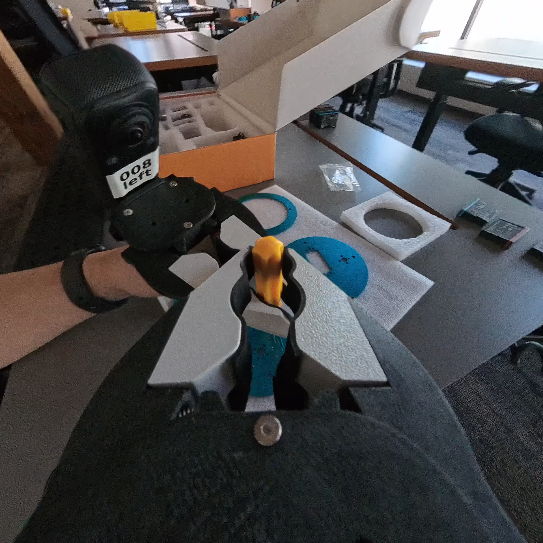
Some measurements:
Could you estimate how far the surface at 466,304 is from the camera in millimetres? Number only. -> 270
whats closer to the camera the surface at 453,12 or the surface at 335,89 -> surface at 335,89
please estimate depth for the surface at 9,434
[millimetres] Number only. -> 194
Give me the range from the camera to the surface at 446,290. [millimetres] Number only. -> 283
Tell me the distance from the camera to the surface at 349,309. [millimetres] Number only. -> 88
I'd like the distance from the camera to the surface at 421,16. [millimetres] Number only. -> 372
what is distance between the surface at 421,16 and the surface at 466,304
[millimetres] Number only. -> 468
